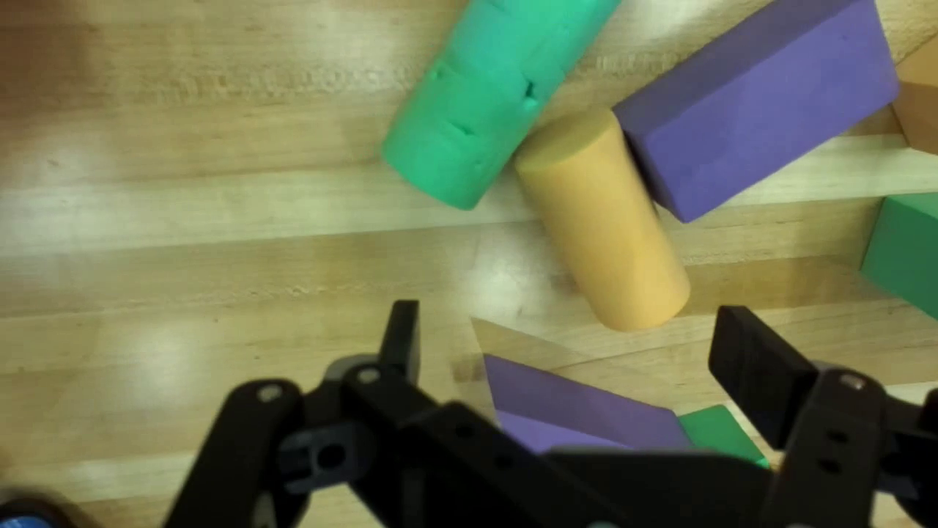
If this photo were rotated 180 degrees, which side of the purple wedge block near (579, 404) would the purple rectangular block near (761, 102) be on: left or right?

Left

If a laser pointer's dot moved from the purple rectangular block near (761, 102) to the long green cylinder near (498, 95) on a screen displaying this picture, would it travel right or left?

Left

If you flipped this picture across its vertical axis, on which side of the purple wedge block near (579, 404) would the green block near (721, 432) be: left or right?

Left

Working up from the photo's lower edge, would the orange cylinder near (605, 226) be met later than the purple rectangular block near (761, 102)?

No

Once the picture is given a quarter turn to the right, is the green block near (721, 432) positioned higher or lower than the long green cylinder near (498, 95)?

Lower

